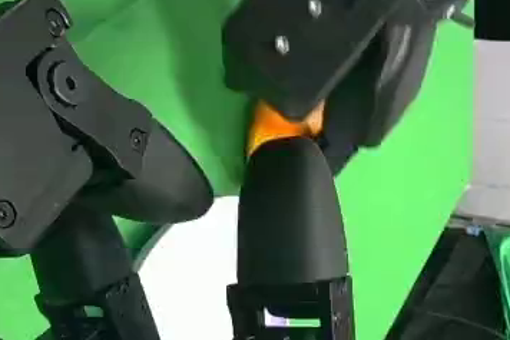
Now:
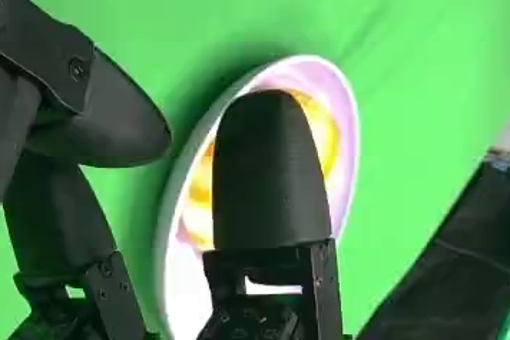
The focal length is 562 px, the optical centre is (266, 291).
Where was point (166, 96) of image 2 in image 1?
hidden
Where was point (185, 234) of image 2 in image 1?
out of view
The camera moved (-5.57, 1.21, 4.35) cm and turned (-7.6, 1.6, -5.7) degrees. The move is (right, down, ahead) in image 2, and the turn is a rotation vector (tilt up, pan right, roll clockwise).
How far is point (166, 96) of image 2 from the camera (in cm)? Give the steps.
In image 1: hidden, so can't triangulate
Depth by eye ≈ 25.3 cm
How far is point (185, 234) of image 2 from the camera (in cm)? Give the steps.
In image 1: out of view, so can't triangulate
Depth by eye ≈ 29.4 cm
